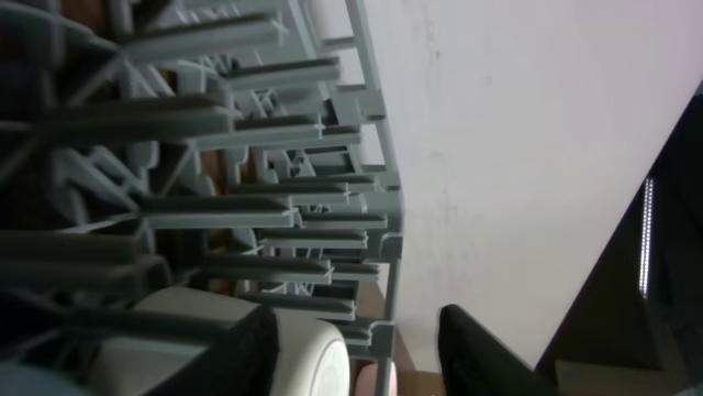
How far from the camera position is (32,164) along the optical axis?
125 mm

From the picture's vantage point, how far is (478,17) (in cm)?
27.5

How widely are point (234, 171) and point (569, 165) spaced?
1.129 feet

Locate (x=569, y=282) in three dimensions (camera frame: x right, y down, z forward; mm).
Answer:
(356, 138, 584)

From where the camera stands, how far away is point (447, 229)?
51.3 centimetres

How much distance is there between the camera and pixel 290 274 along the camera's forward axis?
190 millimetres

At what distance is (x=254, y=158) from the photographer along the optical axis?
0.268m

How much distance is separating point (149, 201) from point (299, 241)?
0.120 metres

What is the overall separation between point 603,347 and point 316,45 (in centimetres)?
135.7

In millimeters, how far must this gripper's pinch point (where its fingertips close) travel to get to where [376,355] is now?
236

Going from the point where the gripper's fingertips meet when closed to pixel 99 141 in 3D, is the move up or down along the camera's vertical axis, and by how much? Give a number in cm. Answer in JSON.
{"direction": "up", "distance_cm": 5.4}

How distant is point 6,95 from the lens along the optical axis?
122mm

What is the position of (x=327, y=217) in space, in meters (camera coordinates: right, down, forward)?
(-0.025, 0.018, 0.345)

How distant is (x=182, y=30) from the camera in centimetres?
15.1

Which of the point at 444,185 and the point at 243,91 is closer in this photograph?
the point at 243,91

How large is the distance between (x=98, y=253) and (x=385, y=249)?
307 millimetres

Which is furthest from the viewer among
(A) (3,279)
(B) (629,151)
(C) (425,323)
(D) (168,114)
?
(C) (425,323)

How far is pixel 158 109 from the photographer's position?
0.113m

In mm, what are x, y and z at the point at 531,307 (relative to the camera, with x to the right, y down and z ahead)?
(344, 211, 688)

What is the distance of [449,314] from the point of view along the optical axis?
8.7cm

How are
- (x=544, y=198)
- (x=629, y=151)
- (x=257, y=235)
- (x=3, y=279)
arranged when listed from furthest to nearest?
(x=544, y=198) → (x=629, y=151) → (x=257, y=235) → (x=3, y=279)

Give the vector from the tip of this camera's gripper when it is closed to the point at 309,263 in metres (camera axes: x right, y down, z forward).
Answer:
(-0.023, 0.001, 0.096)

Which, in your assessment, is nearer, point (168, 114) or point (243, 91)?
point (168, 114)

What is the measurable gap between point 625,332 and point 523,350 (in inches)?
20.59

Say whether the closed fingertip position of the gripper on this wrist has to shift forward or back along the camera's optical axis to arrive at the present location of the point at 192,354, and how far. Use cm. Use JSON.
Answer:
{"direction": "forward", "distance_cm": 2.6}

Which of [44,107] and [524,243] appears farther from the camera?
[524,243]

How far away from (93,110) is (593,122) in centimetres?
38.5
